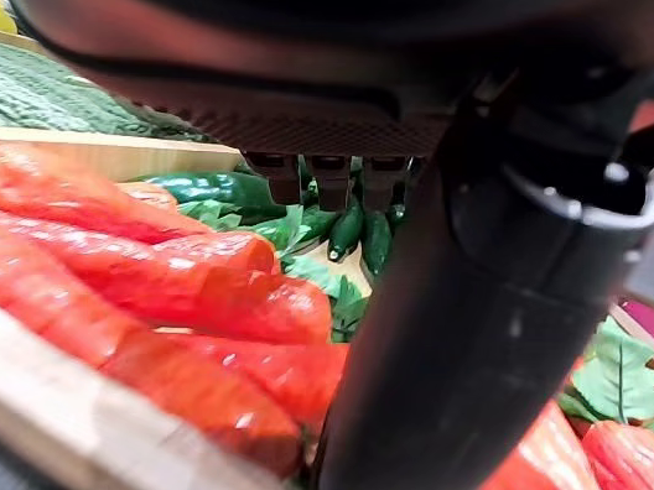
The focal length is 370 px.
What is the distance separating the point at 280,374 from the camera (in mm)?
124

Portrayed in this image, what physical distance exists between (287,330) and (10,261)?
0.292 ft

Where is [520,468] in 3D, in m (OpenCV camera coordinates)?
(0.068, 0.078, 0.124)

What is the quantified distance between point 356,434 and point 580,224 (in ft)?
0.17

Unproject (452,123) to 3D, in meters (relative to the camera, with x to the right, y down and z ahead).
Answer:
(0.019, -0.018, 0.055)

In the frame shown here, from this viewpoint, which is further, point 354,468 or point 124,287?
point 124,287

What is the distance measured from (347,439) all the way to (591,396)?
17.7 cm

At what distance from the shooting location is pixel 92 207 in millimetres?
173

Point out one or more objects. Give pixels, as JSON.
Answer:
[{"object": "carrots", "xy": [135, 272]}]

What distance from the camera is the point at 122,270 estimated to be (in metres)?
0.14

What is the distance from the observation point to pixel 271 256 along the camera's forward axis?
0.19m

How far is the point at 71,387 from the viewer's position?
0.10 m

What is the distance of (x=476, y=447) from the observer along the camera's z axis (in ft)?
0.20

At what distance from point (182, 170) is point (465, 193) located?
300 millimetres

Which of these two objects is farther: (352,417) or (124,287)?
(124,287)

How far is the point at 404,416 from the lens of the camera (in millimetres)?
60

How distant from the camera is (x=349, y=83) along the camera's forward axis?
0.06 meters
